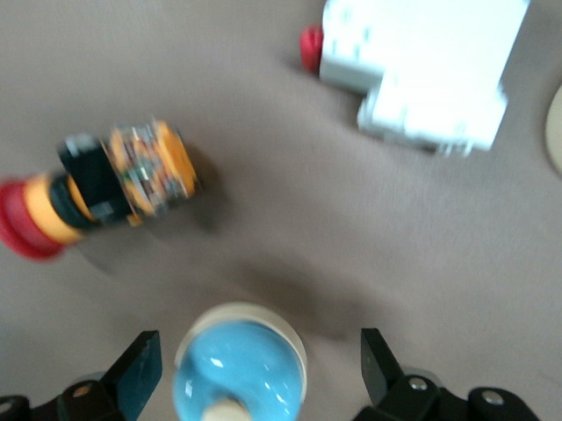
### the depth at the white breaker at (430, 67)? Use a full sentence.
By my estimate, the white breaker at (430, 67) is 4.5 inches from the camera.

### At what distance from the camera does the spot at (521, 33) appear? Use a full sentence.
The spot at (521, 33) lies at roughly 5.5 inches from the camera.

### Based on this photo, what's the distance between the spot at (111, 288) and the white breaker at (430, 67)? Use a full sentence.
The spot at (111, 288) and the white breaker at (430, 67) are 6.8 inches apart.

